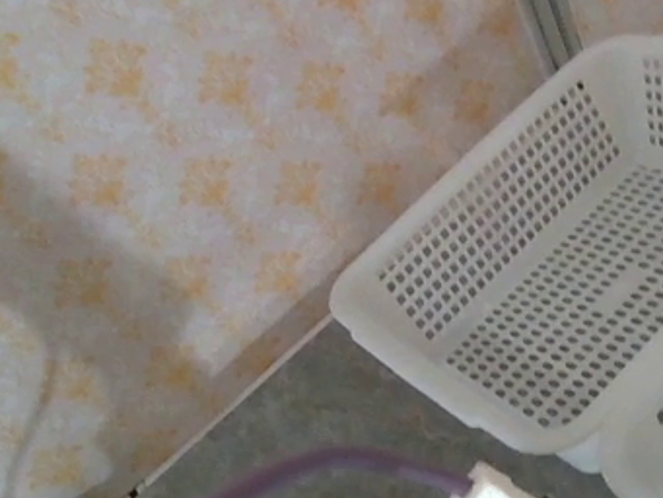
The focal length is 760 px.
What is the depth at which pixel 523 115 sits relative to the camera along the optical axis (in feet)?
2.07

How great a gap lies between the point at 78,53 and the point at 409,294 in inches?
12.85

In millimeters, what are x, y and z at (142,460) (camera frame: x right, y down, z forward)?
(-193, 217, 788)

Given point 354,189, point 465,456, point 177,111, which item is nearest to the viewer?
point 465,456

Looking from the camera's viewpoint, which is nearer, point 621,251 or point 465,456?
point 465,456

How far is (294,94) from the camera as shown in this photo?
743 mm

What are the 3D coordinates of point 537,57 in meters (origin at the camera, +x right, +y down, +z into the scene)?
(0.234, -0.216, 0.861)

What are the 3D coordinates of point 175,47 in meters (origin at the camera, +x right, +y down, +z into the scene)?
(-0.129, -0.169, 0.680)

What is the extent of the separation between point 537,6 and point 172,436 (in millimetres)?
594

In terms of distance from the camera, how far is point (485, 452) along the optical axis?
53.5 centimetres

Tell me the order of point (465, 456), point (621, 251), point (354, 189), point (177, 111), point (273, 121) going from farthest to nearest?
1. point (354, 189)
2. point (273, 121)
3. point (177, 111)
4. point (621, 251)
5. point (465, 456)

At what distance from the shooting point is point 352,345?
0.70 m

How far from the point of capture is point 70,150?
2.188 feet

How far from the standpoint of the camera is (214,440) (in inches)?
27.72

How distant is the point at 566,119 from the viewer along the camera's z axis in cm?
64.6

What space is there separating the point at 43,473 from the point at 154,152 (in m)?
0.33

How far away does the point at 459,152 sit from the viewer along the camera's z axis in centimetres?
85.4

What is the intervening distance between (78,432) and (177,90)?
13.25 inches

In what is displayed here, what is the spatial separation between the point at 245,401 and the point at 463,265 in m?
0.25

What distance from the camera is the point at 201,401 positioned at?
31.46 inches

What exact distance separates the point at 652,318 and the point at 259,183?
0.39 metres

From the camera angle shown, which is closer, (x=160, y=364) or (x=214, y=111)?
(x=214, y=111)

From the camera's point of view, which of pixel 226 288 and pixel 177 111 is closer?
pixel 177 111
